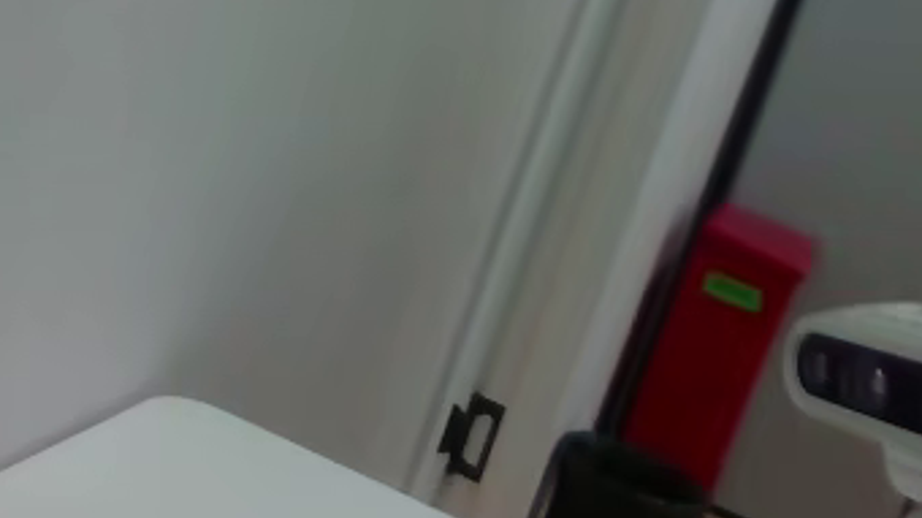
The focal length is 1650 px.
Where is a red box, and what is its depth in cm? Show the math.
Location: (744, 269)
Edge pixels: (666, 322), (760, 363)
Apparent size = sqrt((760 - 666)^2 + (363 - 322)^2) = 103 px
Real size: about 15.9 cm
Depth = focal length * real size / apparent size = 1650 * 15.9 / 103 = 254.7 cm
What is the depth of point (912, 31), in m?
2.75
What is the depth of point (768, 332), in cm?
267.6
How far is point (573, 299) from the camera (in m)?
2.18
